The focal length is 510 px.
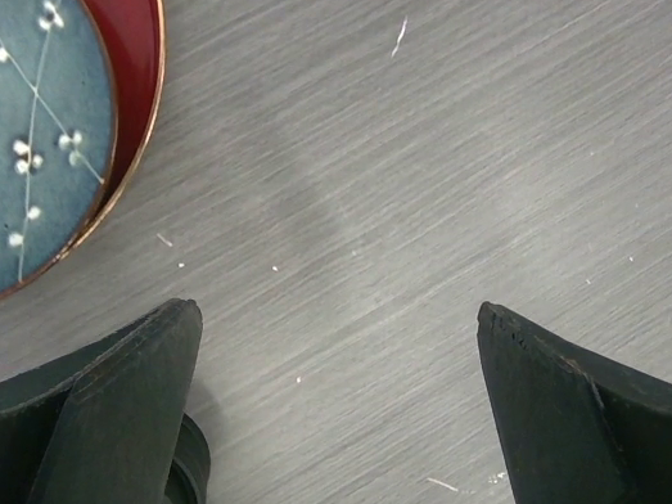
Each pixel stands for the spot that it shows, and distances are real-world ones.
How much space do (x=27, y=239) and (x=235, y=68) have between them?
148mm

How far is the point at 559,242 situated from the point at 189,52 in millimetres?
260

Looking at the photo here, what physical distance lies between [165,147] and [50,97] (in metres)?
0.062

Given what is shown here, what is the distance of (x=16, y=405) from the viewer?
0.237 feet

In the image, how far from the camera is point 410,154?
31.2 cm

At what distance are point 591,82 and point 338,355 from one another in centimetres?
24.1

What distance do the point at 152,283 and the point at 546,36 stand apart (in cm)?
28.9

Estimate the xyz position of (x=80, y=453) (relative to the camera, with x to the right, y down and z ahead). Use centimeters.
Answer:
(-4.2, 3.3, 8.3)

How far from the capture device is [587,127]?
1.062 feet

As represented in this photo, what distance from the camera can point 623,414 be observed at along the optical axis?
0.072 m

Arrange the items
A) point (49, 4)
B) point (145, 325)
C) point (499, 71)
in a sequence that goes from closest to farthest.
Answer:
point (145, 325)
point (49, 4)
point (499, 71)

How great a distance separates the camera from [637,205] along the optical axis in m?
0.334

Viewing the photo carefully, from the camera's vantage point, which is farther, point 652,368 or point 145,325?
point 652,368

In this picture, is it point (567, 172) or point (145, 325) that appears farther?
point (567, 172)

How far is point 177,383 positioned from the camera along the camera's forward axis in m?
0.131

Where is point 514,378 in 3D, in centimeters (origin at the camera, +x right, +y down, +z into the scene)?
(4.1, 2.9, 11.6)

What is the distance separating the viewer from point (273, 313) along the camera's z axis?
31.5 centimetres

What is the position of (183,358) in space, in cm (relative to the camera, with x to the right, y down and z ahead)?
(-4.0, 2.8, 13.4)

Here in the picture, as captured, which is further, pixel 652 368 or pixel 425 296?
pixel 652 368

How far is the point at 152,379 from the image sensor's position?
112 millimetres

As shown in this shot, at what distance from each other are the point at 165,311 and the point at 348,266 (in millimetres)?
193

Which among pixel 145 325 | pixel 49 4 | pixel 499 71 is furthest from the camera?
pixel 499 71

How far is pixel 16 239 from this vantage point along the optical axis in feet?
0.886
